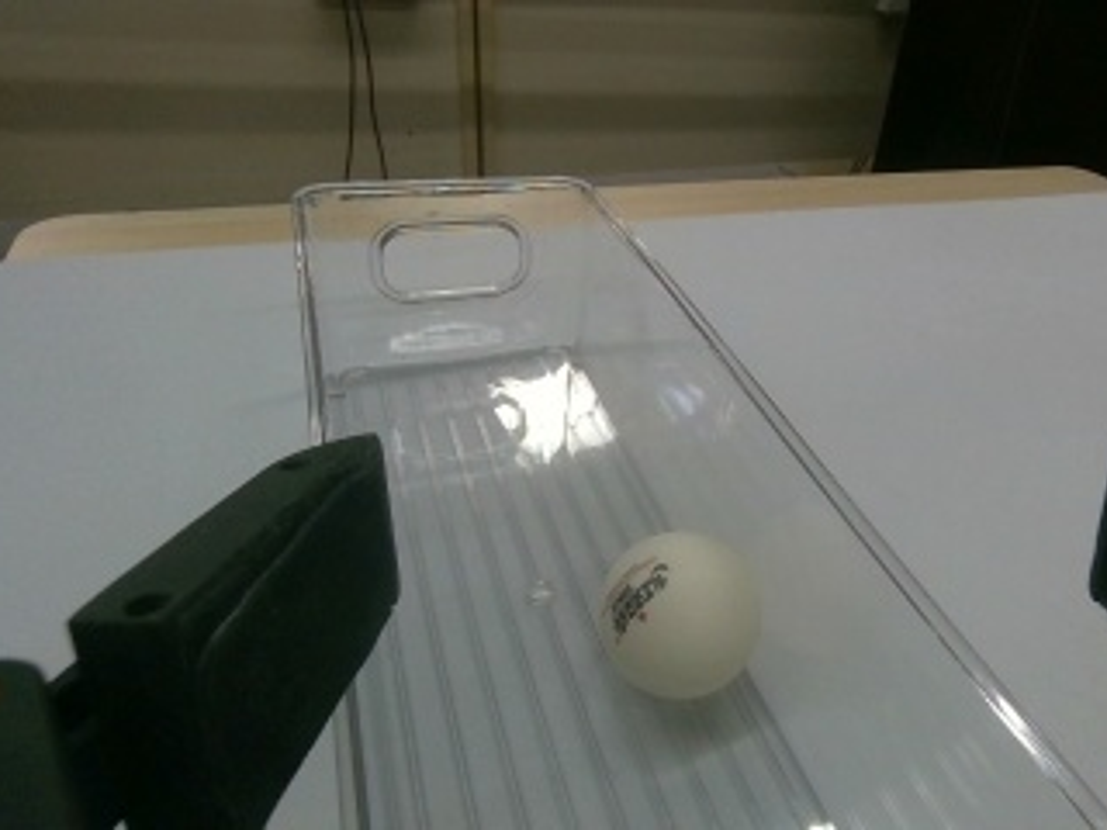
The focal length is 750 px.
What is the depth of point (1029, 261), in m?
0.453
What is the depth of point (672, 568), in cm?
17.7
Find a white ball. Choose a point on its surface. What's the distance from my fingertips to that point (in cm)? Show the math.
Where the fingertips would meet: at (732, 465), depth ≈ 11.4 cm
White ball: at (679, 596), depth ≈ 17.4 cm
Ahead = object depth - fingertip depth = 17.4 - 11.4 = 6.0 cm
Right of the fingertips ≈ -0.7 cm
Down from the fingertips ≈ 3.4 cm
Total distance = √(ahead² + right² + down²) = √(6.0² + (-0.7)² + 3.4²) = 6.9 cm
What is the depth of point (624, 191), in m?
0.527
